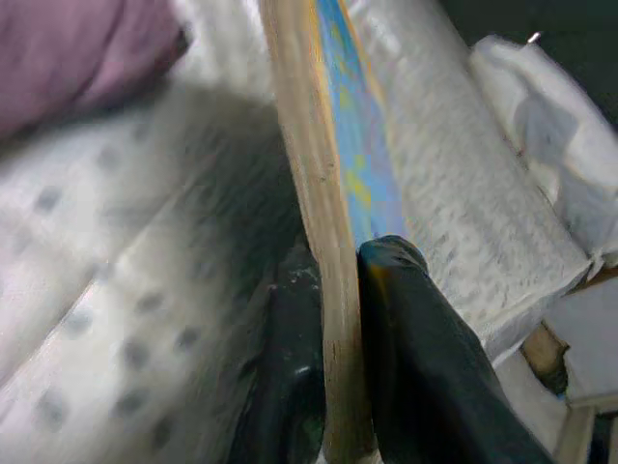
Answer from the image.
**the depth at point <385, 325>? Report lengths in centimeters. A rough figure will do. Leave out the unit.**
7

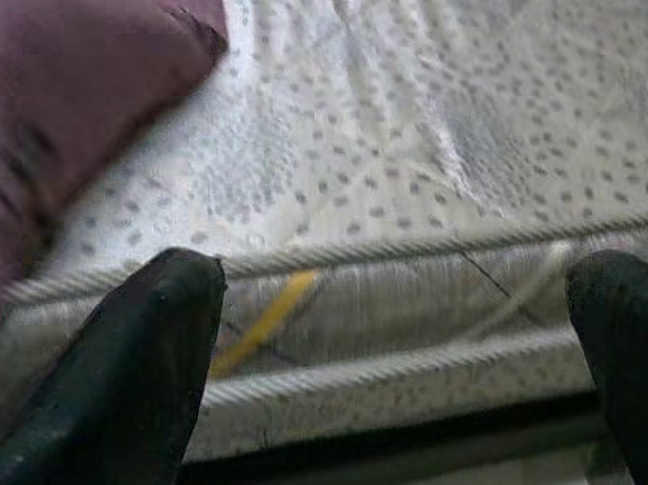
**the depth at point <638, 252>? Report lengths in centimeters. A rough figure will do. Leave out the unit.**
30

